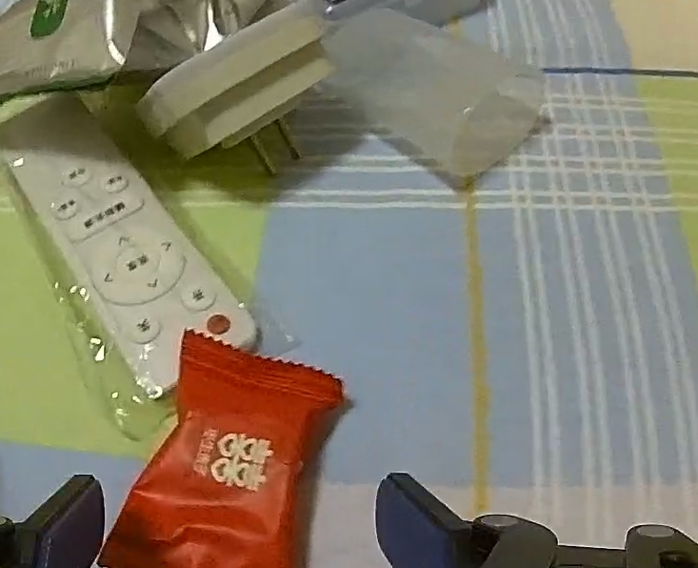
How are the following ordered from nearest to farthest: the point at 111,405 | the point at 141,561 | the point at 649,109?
1. the point at 141,561
2. the point at 111,405
3. the point at 649,109

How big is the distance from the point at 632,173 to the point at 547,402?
3.73 inches

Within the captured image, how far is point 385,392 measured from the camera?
7.71 inches

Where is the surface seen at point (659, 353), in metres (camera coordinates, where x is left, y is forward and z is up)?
(-0.092, 0.196, -0.019)

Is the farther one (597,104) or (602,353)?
(597,104)

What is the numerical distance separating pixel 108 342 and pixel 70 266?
29mm

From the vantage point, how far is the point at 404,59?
253 mm

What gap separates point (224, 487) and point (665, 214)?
16.6 centimetres

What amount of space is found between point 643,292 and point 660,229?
0.088ft

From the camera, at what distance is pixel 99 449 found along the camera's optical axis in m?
0.189

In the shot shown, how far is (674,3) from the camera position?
0.292 meters

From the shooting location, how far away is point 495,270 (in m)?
0.217

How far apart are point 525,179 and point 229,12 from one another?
127 millimetres

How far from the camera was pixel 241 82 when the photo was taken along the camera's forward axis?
0.705 ft

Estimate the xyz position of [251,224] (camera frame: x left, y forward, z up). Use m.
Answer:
(0.032, 0.234, 0.020)

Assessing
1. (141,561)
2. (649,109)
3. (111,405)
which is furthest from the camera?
(649,109)

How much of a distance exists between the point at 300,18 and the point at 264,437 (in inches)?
5.26

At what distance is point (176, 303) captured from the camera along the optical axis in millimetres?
202

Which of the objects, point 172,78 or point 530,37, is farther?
point 530,37

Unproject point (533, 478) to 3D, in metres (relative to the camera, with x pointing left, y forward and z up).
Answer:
(-0.049, 0.178, -0.049)

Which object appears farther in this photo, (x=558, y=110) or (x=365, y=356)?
(x=558, y=110)

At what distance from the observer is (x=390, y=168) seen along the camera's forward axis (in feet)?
0.800

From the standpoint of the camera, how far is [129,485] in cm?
18.2
